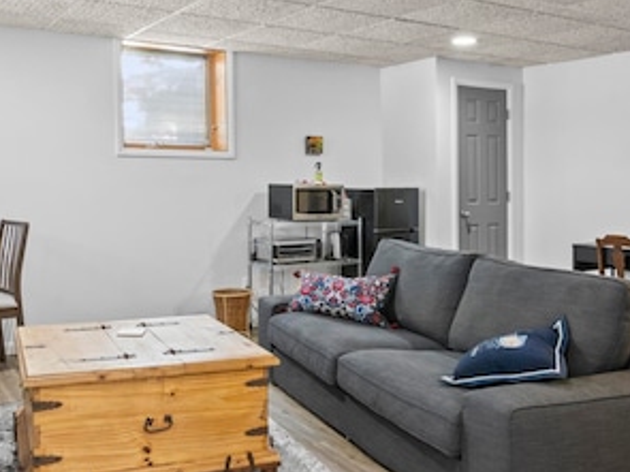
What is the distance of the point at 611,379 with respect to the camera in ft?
9.30

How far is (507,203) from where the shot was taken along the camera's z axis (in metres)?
7.00

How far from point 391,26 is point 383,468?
2.96 metres

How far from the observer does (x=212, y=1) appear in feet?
13.9

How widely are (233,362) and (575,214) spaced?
457 centimetres

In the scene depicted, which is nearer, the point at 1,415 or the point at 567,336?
the point at 567,336

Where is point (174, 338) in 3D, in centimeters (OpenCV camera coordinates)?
(-62, 45, 327)

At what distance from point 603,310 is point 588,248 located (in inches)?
116

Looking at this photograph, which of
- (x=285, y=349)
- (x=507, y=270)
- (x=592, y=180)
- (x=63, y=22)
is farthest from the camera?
(x=592, y=180)

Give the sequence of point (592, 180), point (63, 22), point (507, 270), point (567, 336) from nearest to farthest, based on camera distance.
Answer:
point (567, 336), point (507, 270), point (63, 22), point (592, 180)

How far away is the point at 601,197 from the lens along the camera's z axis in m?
6.37

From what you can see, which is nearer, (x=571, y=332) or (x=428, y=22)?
(x=571, y=332)

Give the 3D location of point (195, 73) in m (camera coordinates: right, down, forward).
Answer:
(-1.00, -1.35, 6.01)

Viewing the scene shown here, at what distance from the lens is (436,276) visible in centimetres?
392

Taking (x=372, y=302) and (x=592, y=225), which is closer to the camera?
(x=372, y=302)

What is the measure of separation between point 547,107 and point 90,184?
410 cm

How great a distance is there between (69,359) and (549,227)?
5049 mm

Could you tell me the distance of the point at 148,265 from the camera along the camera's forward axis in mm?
5765

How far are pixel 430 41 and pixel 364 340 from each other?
2.75m

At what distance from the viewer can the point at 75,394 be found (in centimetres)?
268

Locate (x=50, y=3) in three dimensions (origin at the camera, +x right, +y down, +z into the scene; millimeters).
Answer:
(-1614, -1418, 4335)

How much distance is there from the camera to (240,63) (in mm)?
6058

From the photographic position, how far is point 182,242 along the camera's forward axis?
590 centimetres
